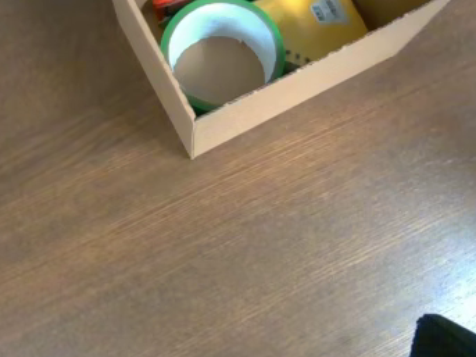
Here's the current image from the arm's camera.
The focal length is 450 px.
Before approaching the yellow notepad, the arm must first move 0.09 m to the right and 0.03 m up.
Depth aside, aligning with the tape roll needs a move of 0.02 m to the right and 0.03 m up.
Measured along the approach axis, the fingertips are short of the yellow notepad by 0.31 m.
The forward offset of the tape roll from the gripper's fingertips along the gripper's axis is 0.29 m.
